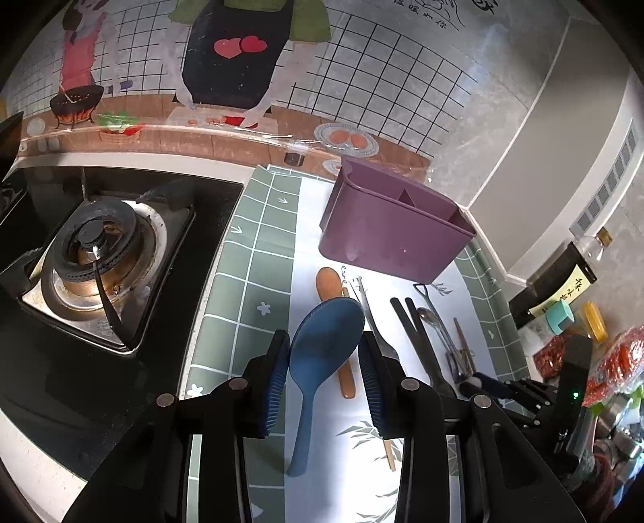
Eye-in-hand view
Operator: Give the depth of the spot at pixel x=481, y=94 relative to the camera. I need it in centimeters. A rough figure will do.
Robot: around 29 cm
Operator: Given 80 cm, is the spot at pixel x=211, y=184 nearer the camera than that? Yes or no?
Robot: yes
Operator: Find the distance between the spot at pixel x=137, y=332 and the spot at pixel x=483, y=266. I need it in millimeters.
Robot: around 526 mm
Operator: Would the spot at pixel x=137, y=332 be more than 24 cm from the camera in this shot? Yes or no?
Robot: no
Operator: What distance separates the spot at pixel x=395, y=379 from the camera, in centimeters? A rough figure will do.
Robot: around 8 cm
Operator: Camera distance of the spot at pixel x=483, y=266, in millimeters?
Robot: around 400 mm
